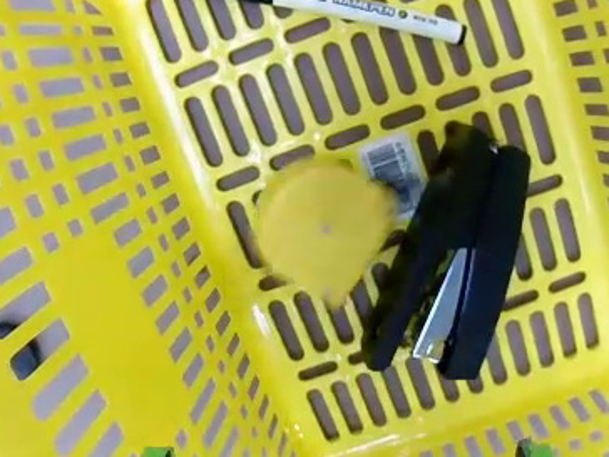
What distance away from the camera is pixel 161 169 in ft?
0.88

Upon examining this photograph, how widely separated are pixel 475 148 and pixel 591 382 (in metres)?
0.15

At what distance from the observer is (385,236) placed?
26.7 centimetres

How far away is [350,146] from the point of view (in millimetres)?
282

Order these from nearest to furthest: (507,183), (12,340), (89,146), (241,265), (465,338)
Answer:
1. (12,340)
2. (89,146)
3. (507,183)
4. (465,338)
5. (241,265)

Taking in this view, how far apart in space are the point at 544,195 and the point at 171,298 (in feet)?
0.60

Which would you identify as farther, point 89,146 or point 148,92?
point 148,92

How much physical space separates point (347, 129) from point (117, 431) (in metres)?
0.17

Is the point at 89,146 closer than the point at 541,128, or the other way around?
the point at 89,146

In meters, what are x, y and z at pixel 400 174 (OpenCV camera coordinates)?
(0.045, -0.025, 0.283)

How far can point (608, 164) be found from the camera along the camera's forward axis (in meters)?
0.26

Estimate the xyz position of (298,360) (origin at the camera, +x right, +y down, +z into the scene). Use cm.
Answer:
(-0.3, 6.8, 30.9)

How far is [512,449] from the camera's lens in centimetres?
27.9

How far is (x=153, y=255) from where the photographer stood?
23.7 centimetres

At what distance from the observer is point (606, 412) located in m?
0.28

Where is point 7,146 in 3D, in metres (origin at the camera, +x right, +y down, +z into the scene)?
(-0.090, -0.026, 0.169)

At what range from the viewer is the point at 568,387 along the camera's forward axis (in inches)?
11.89

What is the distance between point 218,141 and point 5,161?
12.9 cm

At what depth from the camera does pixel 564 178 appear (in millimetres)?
282

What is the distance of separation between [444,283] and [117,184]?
0.15 meters

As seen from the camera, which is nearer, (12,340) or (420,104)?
(12,340)

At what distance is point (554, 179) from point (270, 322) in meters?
0.16

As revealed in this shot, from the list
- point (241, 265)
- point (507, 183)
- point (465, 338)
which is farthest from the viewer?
point (241, 265)
